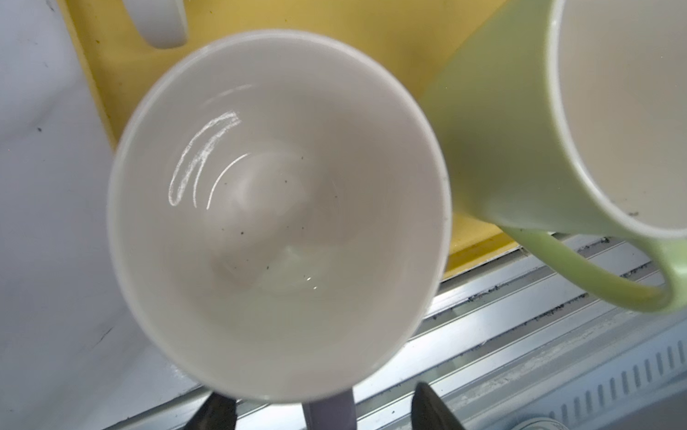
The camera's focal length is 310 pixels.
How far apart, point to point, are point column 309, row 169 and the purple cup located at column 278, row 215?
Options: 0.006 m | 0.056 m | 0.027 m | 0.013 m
0.027 m
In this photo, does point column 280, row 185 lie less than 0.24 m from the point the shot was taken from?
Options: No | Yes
Yes
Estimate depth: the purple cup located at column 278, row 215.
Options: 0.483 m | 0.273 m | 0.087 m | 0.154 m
0.154 m
